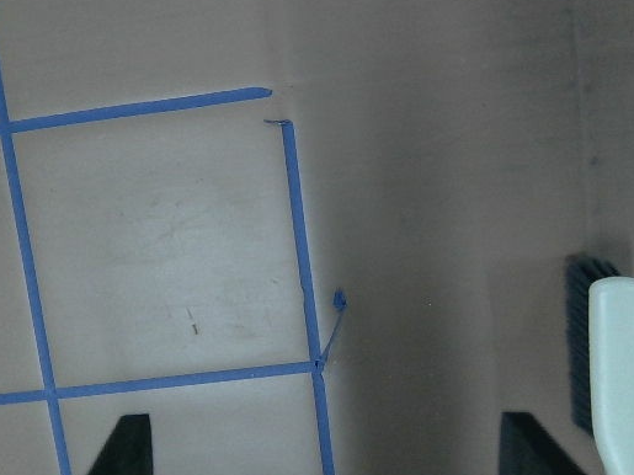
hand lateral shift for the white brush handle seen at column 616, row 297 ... Right 23.1 cm.
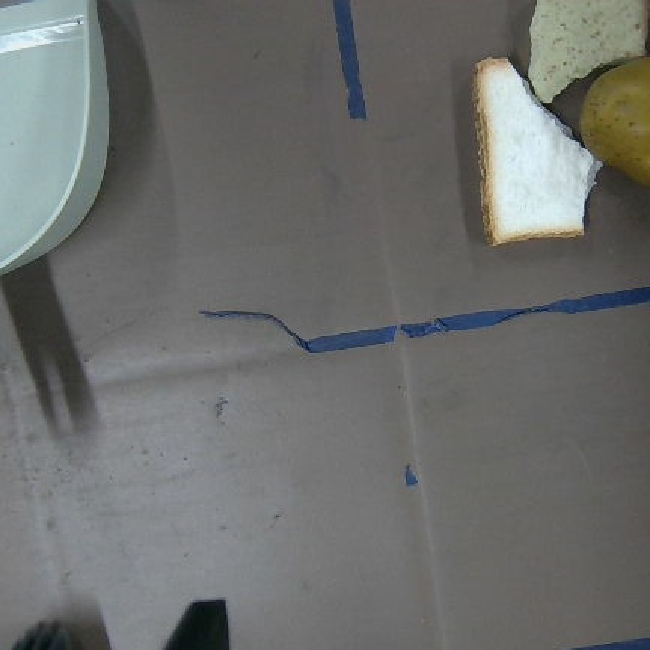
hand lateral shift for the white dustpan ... Left 24.8 cm.
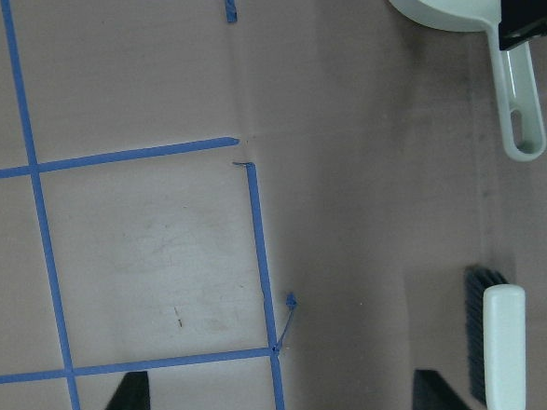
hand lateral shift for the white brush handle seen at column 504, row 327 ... Right 23.2 cm.
